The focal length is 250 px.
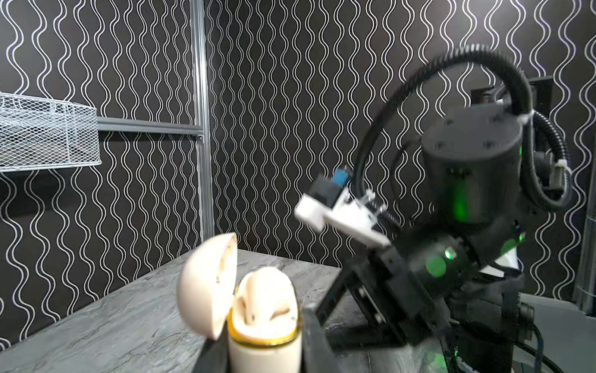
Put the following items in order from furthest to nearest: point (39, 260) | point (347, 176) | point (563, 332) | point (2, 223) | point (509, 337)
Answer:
point (563, 332), point (39, 260), point (2, 223), point (509, 337), point (347, 176)

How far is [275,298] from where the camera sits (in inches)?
2.91

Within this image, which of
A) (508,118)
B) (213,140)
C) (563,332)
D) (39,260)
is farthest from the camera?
(213,140)

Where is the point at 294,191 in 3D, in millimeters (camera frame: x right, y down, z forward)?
(-19, 12, 812)

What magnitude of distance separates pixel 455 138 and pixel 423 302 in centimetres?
11.3

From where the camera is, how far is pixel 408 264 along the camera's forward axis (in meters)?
0.22

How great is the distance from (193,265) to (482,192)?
194mm

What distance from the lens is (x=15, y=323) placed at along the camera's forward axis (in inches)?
17.09

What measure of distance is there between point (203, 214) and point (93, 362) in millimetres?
578

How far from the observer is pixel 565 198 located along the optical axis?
0.23 meters

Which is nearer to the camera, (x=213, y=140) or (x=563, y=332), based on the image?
(x=563, y=332)

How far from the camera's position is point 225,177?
90.8 centimetres

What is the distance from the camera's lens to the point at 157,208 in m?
0.74

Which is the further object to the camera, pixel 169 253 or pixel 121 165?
pixel 169 253

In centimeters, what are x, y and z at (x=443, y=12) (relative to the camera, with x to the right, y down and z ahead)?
(33.1, -37.6, 61.6)

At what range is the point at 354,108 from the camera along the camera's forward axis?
0.71m

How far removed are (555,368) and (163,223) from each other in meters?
0.89

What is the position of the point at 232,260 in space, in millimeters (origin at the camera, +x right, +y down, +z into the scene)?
(-24, 24, 86)

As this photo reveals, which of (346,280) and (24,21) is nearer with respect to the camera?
(346,280)

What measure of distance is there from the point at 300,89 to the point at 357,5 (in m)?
0.24

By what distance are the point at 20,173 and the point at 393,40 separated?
88.0cm

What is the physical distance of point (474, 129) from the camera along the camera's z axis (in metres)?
0.20

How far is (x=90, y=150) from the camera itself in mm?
438
